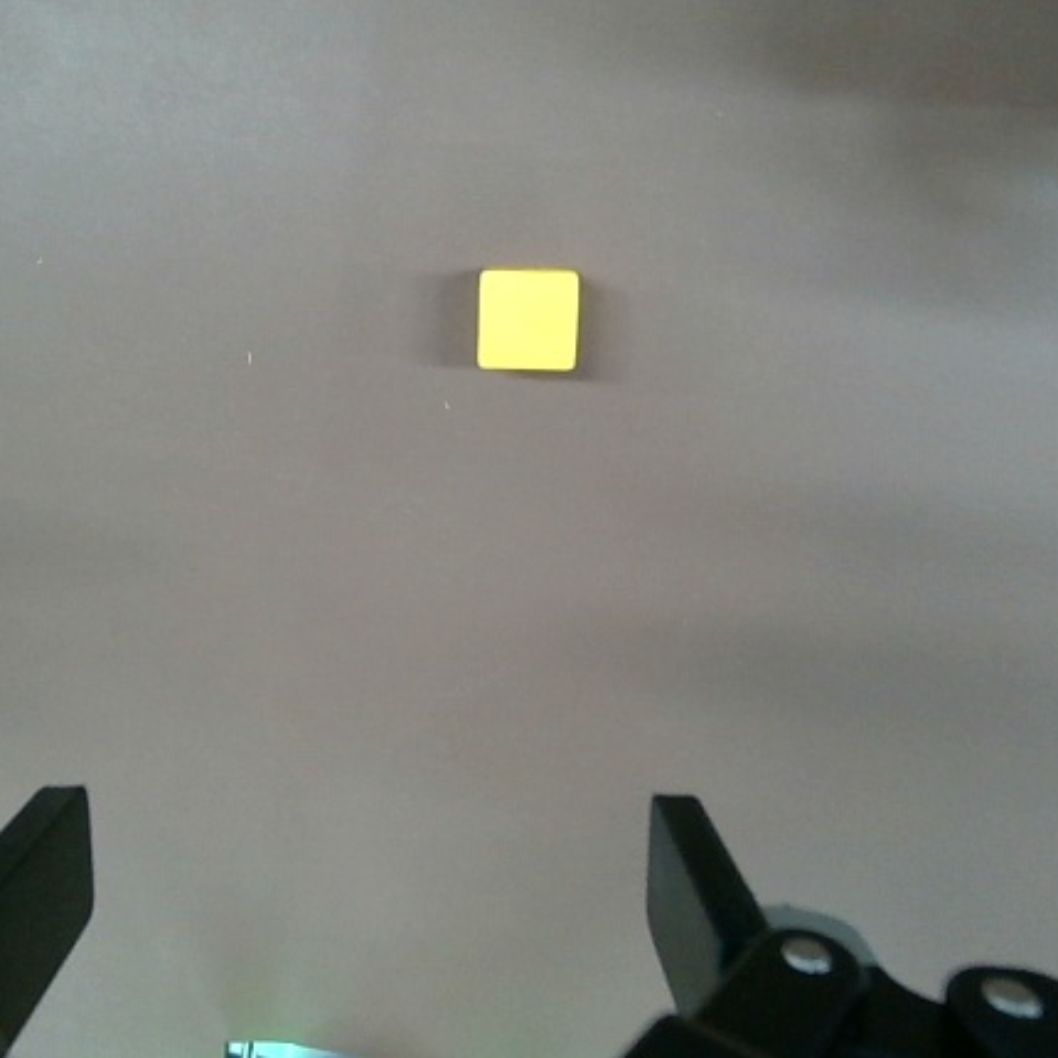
need width of the yellow block
Report lengths in millimeters. Format: JSON

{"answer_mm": 49}

Checking: how far is the yellow block from my camera right now, in millimeters? Format: JSON

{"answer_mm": 476}

